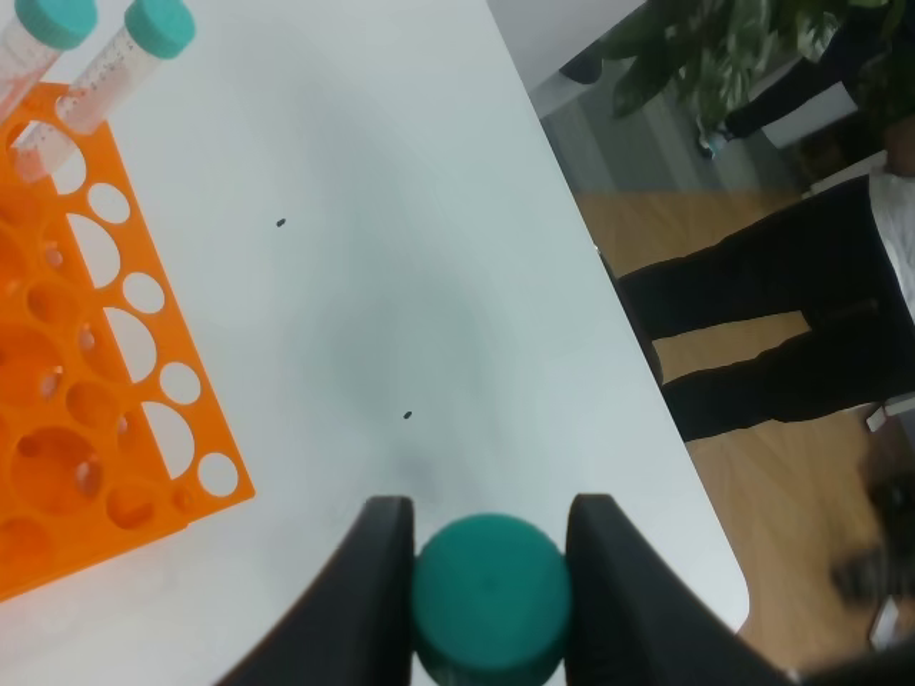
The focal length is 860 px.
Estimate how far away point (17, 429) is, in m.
0.27
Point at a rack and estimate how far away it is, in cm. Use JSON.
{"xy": [86, 430], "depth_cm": 28.6}
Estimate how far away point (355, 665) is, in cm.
8.1
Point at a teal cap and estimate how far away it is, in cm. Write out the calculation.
Pixel: (489, 592)
Edge pixels: (412, 599), (571, 599)
Apparent size = 571 - 412 = 159 px
Physical size ≈ 2.0 cm
Depth = focal length · physical size / apparent size = 860 · 2.0 / 159 = 10.8 cm
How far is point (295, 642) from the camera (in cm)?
8.4
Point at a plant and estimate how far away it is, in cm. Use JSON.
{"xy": [715, 59], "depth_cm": 166.0}
